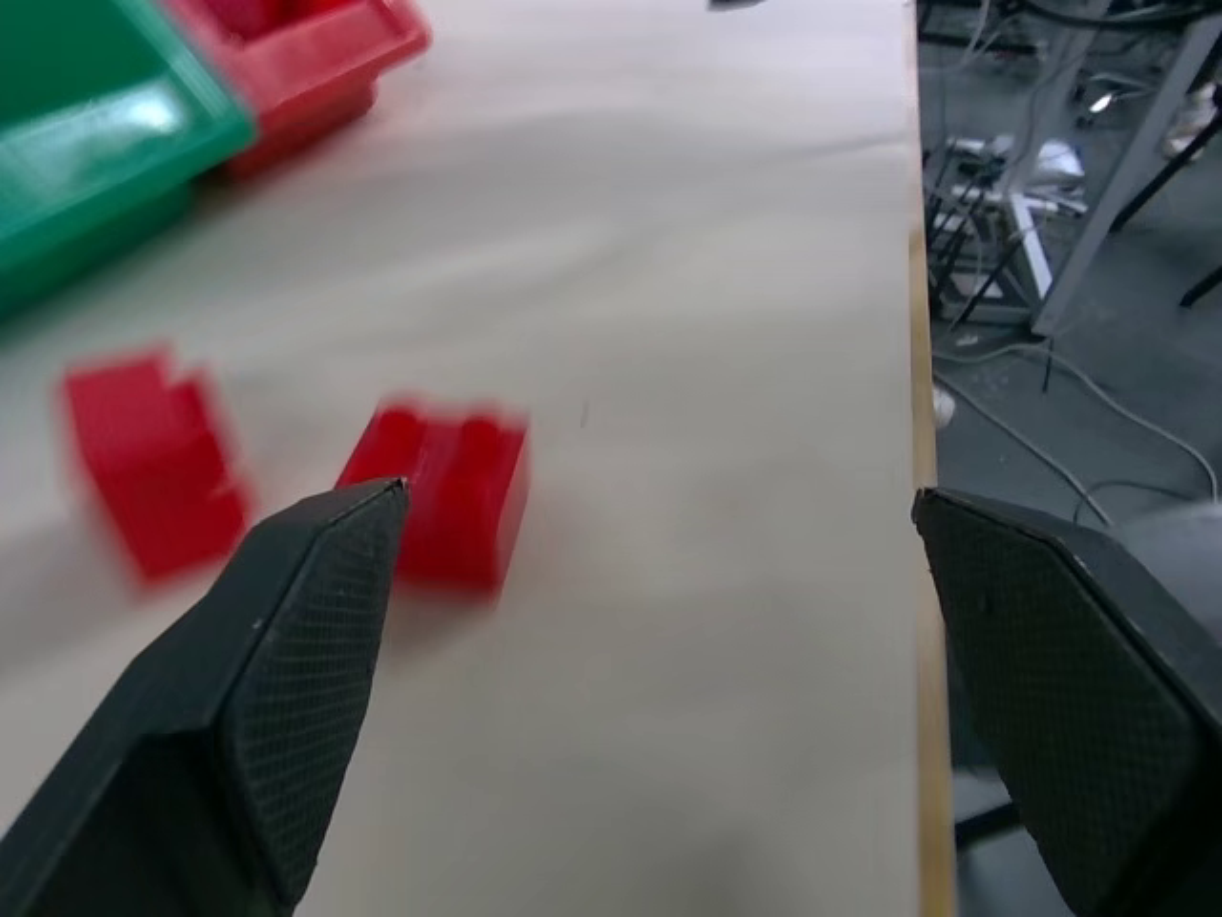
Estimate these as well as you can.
Q1. If each object's y is its pixel distance from the top edge of the image, which is nearer zero, the red block located at (142, 425) or the green block located at (117, 113)?
A1. the green block

Q2. If x were measured leftward from the right edge, which of the red block located at (142, 425) and the image centre would have the higher x, the object or the centre?
A2. the object

